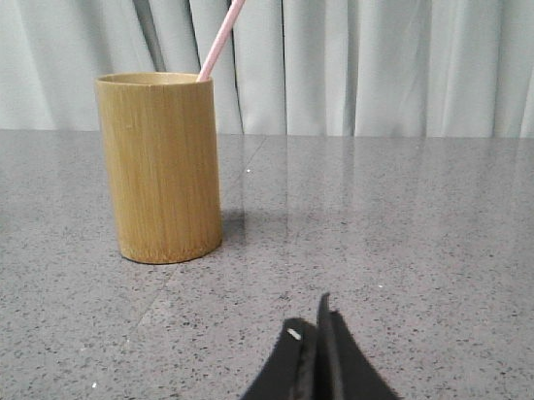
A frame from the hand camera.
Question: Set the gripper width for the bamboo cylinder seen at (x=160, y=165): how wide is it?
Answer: Around 3.0 inches, I'd say.

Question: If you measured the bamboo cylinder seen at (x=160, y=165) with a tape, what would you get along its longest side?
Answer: Estimated 6.0 inches.

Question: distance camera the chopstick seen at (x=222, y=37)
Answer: 13.7 inches, roughly.

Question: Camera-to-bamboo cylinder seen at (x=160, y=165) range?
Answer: Roughly 13.1 inches from the viewpoint.

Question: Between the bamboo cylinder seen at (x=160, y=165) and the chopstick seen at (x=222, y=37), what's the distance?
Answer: Straight line: 4.1 inches.

